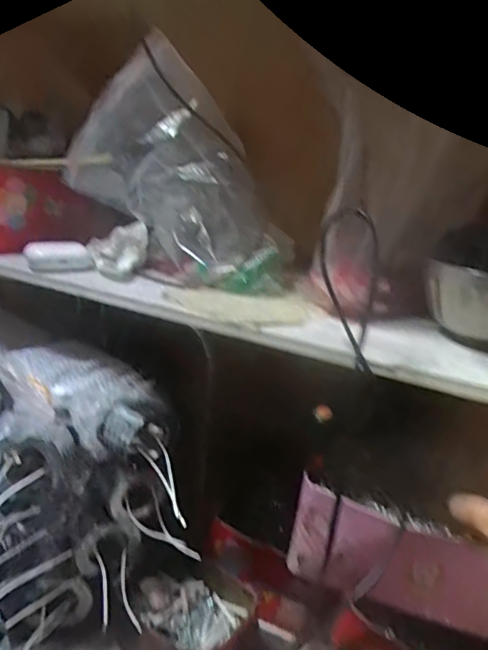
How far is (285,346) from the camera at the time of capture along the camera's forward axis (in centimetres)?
35.3

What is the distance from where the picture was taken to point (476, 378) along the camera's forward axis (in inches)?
12.62

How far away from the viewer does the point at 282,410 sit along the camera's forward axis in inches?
21.85

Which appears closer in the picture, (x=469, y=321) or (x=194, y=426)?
(x=469, y=321)

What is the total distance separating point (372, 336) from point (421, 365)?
0.045 meters

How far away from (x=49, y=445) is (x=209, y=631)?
0.720 ft

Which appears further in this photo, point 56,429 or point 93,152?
point 93,152

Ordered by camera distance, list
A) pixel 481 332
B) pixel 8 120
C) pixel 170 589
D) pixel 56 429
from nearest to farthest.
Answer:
pixel 481 332
pixel 56 429
pixel 170 589
pixel 8 120

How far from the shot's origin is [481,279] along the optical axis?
0.350m

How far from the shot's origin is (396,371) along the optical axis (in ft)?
1.072

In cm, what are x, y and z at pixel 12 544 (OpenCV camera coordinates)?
(-19.5, 18.4, 42.0)

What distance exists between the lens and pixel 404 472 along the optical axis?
457 mm

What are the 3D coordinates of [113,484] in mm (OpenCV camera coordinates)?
(-112, 137, 429)

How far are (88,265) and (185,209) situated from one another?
0.373 feet

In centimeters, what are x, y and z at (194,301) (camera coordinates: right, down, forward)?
(-4.3, -2.0, 43.3)

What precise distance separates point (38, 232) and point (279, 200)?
0.362m

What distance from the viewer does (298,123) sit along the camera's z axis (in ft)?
2.423

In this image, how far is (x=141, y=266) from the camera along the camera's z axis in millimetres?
506

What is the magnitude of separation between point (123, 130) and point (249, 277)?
0.587ft

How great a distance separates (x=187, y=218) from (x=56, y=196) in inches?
7.53

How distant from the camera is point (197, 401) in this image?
47.5cm

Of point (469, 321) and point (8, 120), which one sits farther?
point (8, 120)

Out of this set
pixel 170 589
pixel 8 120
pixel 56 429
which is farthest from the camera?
pixel 8 120
